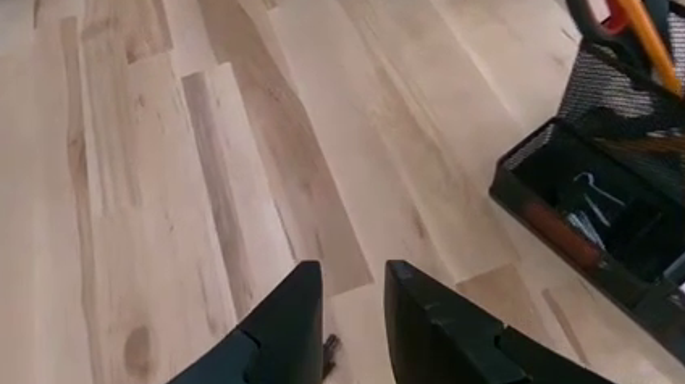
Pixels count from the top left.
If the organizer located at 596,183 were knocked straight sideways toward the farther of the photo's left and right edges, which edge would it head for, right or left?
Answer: Left.
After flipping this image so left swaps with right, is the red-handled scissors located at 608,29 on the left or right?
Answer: Left.
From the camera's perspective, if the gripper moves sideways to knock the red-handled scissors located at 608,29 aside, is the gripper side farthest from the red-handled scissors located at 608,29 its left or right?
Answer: Left.
